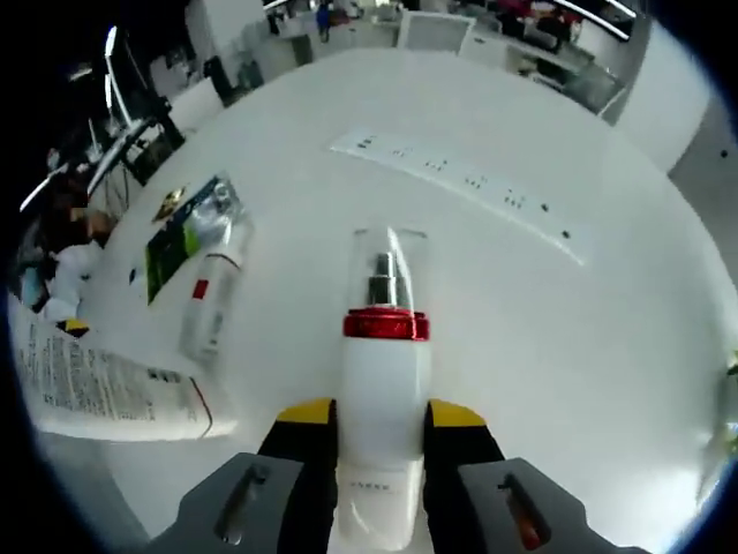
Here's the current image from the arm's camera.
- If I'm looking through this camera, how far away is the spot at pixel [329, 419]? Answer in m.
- 0.085 metres
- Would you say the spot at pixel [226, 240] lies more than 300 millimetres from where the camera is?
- no
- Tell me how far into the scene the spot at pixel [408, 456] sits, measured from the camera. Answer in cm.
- 8.2 centimetres
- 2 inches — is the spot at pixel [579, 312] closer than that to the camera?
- no
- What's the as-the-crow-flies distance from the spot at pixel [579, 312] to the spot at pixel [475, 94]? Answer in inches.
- 15.3 inches
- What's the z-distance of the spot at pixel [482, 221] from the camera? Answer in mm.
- 186 millimetres
